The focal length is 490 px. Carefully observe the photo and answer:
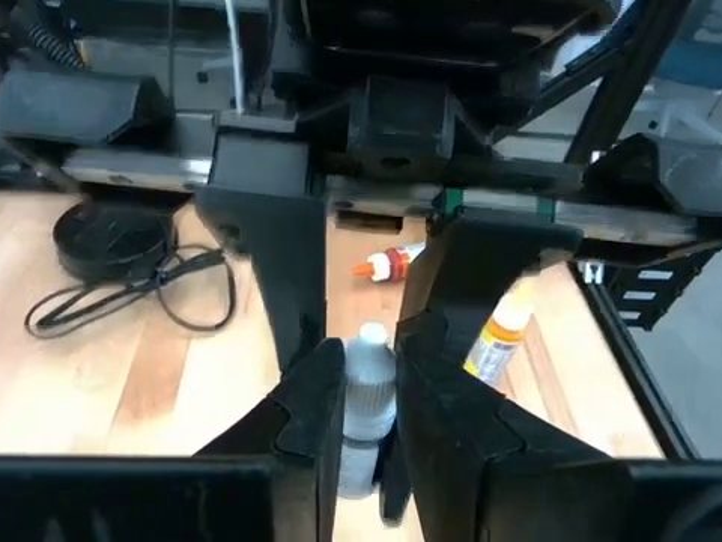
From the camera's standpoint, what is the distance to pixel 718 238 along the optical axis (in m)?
0.131

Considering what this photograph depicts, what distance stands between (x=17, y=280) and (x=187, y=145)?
0.473 m

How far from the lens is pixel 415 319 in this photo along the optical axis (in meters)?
0.127

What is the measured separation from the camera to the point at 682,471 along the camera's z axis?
0.036 meters

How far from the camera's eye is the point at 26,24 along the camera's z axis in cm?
36.6

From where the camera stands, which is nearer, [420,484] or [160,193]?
[420,484]

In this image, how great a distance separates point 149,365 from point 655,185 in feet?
1.380

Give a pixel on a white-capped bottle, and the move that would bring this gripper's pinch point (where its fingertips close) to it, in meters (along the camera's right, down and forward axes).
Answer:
(367, 378), offset (-0.001, 0.004, 0.000)

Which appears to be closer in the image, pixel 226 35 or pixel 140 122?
pixel 140 122

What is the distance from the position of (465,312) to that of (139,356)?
394mm

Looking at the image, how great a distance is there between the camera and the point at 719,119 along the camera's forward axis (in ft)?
9.603

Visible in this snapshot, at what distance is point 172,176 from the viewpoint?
12.4 centimetres

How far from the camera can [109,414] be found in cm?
39.0

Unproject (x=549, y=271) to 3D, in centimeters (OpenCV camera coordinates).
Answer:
(22.6, 0.1, 60.4)

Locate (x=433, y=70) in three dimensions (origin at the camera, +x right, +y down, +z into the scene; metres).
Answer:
(0.016, -0.044, 0.109)

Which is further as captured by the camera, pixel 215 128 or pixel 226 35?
pixel 226 35

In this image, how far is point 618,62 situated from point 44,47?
21.33 inches

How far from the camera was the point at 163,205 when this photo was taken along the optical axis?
15.8 cm
